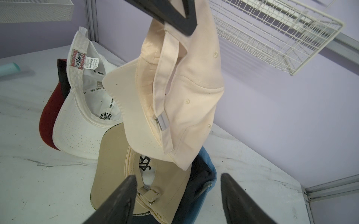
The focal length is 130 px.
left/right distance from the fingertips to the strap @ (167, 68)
Left 1.1cm
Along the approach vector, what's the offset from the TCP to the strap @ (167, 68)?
6.0cm
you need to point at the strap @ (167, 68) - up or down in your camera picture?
Up
